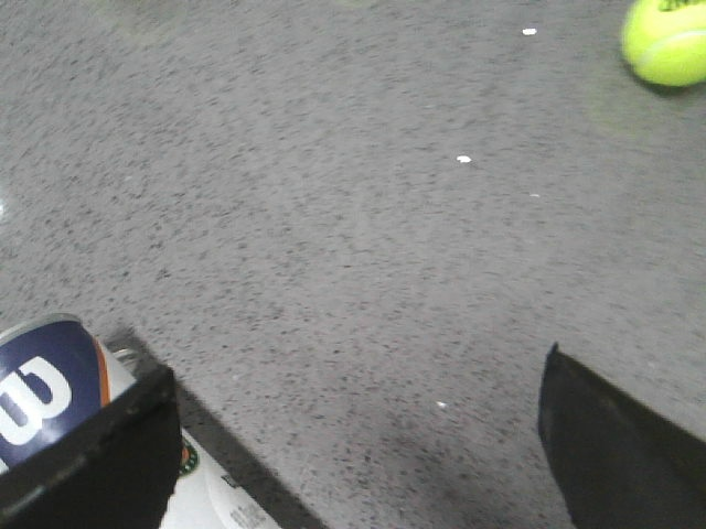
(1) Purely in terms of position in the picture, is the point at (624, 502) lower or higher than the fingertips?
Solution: lower
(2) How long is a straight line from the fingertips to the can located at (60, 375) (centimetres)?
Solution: 15.9
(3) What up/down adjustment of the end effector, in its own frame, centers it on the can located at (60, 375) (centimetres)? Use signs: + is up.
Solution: -5.3
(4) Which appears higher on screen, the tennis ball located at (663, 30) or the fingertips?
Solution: the tennis ball located at (663, 30)
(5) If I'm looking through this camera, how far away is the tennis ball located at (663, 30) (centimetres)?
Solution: 33.0
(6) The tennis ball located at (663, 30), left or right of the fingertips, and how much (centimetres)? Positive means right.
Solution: 18.4
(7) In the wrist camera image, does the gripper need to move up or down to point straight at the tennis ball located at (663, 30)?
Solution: up
